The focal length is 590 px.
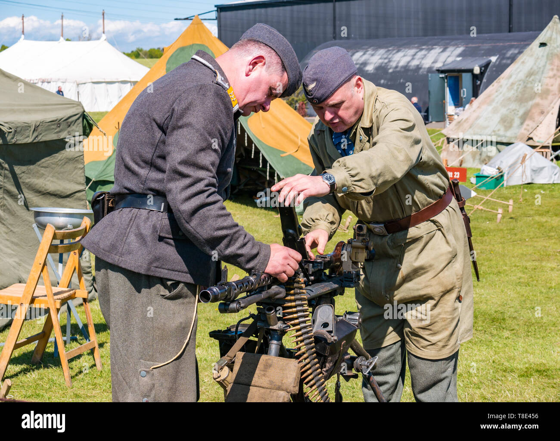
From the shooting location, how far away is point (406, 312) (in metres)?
3.31

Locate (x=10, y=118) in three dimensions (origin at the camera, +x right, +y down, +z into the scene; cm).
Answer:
(-281, -106, 617)

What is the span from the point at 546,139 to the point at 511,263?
9.12 m

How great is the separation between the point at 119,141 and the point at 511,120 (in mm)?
15541

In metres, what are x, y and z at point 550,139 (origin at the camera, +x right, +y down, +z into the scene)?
(7.04, -2.11, 15.44)

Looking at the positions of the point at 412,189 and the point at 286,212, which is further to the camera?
the point at 412,189

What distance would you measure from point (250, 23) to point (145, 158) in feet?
127

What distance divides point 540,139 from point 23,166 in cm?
1356

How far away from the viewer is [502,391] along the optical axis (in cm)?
449

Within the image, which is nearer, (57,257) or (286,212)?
(286,212)

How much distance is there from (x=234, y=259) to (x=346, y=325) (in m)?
0.69

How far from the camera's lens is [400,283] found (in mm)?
3279

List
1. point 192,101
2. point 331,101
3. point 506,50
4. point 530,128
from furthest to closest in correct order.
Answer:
point 506,50
point 530,128
point 331,101
point 192,101

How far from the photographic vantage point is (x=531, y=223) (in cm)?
1037

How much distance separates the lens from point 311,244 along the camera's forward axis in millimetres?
3088

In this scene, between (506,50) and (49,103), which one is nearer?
(49,103)

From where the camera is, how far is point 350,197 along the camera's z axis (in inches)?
97.5

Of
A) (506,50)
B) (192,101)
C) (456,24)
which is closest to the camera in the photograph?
(192,101)

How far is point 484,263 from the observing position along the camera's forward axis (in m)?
8.12

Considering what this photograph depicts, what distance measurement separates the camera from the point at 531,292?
6.82 meters

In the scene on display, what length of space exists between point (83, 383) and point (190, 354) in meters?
2.83

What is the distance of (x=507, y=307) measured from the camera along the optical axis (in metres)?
6.43

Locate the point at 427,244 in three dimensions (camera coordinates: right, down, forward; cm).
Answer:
(80, 13, 323)
